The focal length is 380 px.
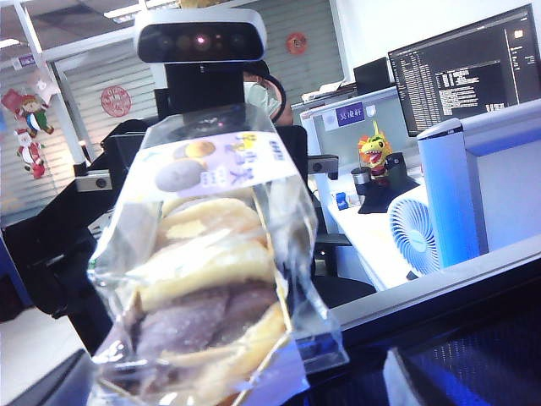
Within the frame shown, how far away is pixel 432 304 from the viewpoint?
318 millimetres

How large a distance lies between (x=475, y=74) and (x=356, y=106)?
495 millimetres

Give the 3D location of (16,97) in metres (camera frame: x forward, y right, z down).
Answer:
(3.110, -2.090, -0.840)

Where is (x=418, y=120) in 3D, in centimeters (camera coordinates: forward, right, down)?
(144.6, 53.4, -30.4)

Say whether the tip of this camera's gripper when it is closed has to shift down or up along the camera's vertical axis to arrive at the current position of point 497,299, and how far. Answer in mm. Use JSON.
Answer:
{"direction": "down", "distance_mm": 48}

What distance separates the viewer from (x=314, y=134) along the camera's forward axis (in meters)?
1.592

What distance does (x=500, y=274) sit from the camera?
33.3cm

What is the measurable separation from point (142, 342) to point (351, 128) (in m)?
1.552

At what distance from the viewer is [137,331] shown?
11.9cm

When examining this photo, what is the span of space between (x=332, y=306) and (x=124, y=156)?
3.979ft

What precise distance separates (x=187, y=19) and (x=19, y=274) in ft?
1.303

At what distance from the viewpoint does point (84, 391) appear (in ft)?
0.275

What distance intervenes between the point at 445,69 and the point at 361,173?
0.441 metres

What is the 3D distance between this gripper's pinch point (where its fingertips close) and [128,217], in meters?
0.056

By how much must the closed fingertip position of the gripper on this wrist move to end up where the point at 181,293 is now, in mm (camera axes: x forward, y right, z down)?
(27, -21, -8)

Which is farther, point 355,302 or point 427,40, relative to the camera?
point 427,40

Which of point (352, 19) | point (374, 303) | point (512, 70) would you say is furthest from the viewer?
point (352, 19)

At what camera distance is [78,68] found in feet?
10.246

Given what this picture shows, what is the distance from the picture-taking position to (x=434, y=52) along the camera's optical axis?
1.260 meters

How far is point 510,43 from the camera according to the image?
1020 millimetres

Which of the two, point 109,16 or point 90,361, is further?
point 109,16

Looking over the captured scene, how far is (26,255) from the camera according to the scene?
0.456 meters

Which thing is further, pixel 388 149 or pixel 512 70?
pixel 388 149

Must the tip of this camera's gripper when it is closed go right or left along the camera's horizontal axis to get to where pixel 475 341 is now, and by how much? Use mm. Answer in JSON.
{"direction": "right", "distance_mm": 182}

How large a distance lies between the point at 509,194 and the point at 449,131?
13.0cm

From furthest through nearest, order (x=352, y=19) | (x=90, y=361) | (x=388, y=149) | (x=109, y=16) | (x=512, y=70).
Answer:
(x=109, y=16)
(x=352, y=19)
(x=388, y=149)
(x=512, y=70)
(x=90, y=361)

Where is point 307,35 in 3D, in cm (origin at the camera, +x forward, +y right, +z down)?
(291.7, 24.1, -125.9)
